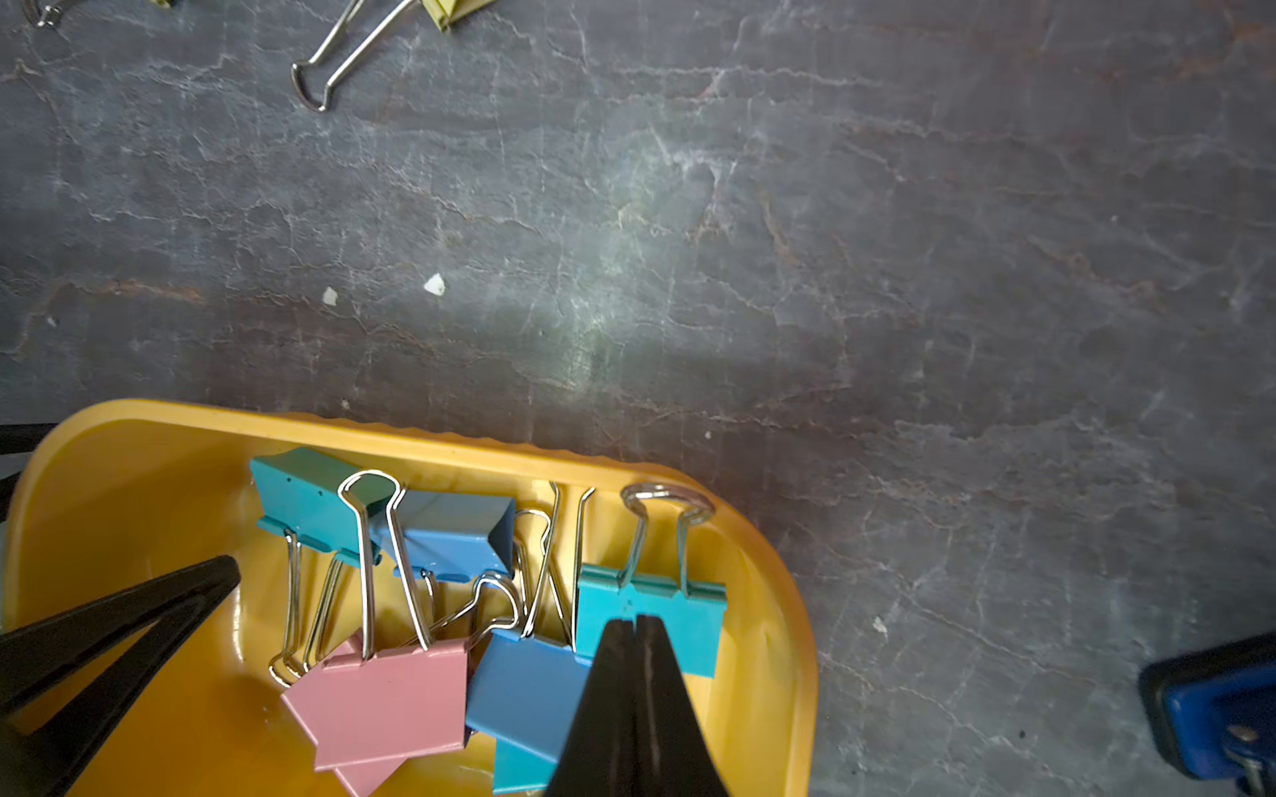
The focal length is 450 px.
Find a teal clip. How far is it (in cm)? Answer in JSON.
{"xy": [613, 593], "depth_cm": 16.0}
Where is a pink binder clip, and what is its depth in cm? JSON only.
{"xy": [361, 704], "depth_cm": 16.0}
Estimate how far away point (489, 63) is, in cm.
18.2
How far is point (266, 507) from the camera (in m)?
0.182
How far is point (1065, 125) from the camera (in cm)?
15.8
